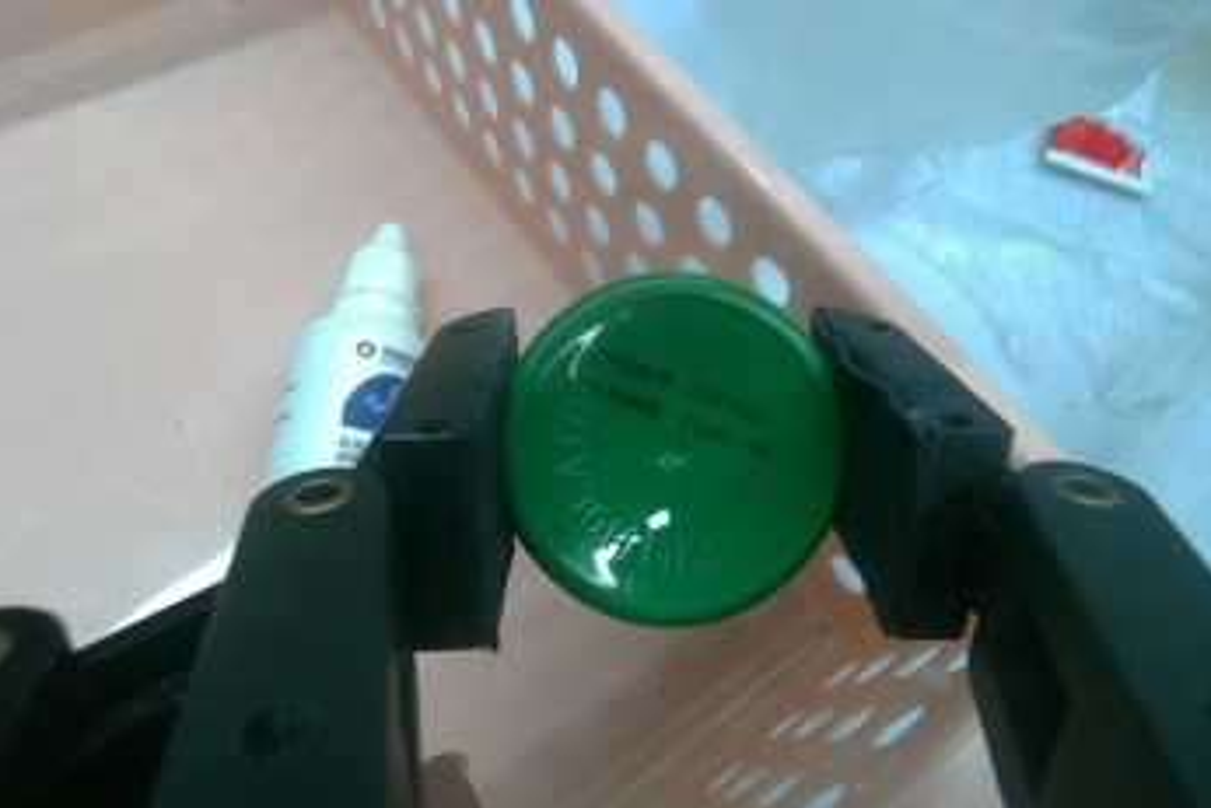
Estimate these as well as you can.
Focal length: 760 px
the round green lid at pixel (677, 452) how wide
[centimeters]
It measures about 3.6 centimeters.

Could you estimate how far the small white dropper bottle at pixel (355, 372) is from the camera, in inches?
Roughly 6.2 inches from the viewpoint.

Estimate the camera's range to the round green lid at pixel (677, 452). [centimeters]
I'd say 8.0 centimeters.

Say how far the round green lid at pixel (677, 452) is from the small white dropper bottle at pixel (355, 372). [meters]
My estimate is 0.098 meters.

